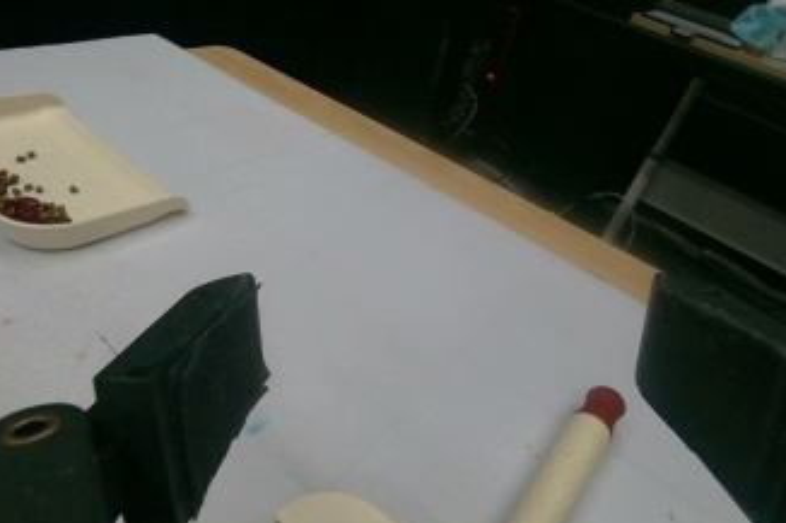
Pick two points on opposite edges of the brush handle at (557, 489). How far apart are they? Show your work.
Actual size ~ 2.0 cm
Endpoints: (535, 477), (575, 500)
Size in the image = sqrt((575 - 535)**2 + (500 - 477)**2) = 46 px
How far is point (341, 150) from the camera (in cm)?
47.9
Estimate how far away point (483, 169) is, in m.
2.061
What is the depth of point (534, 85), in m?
1.844
